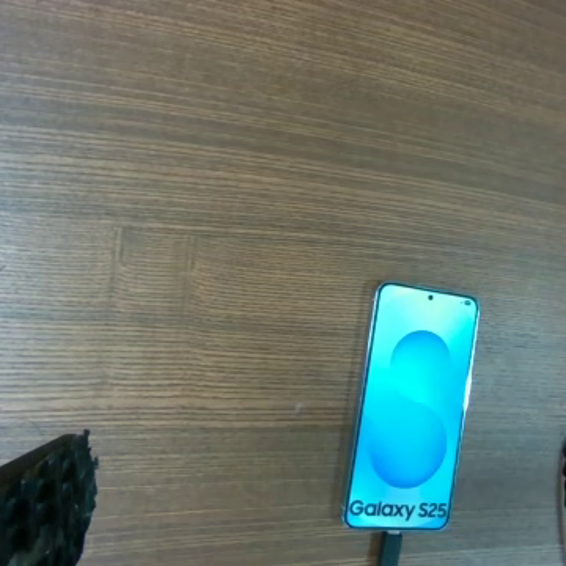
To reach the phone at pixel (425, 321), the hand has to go right.
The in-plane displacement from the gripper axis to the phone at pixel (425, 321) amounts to 5cm right and 8cm down.
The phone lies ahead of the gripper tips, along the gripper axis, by 20cm.
